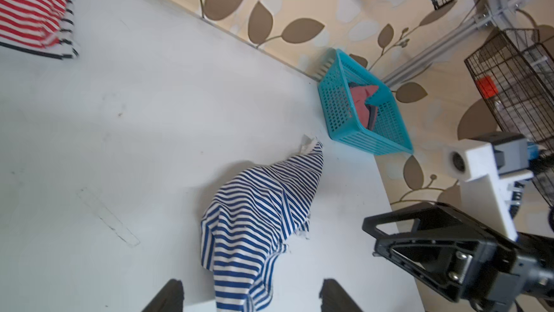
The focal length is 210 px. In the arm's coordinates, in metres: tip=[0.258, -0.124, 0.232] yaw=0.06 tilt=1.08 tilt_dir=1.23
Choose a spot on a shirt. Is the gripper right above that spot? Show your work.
Shirt: at (255, 217)
Spot straight below the gripper: (142, 292)
Error right in the image ≈ 0.109 m
Error up in the image ≈ 0.083 m
Image right, in the arm's axes = (cos(yaw), sin(yaw)) = (cos(0.06), sin(0.06)) = (0.998, 0.060)
Image up, in the arm's axes = (-sin(yaw), cos(yaw)) = (-0.060, 0.998)
Move = error right × image right + error up × image up = 0.109 × (0.998, 0.060) + 0.083 × (-0.060, 0.998) = (0.104, 0.089) m
New position = tip + move = (0.258, -0.124) + (0.104, 0.089) = (0.362, -0.035) m
Length of the move = √(0.104² + 0.089²) = 0.137 m
Lined up (within 0.02 m)? 0.137 ≥ 0.02, so no
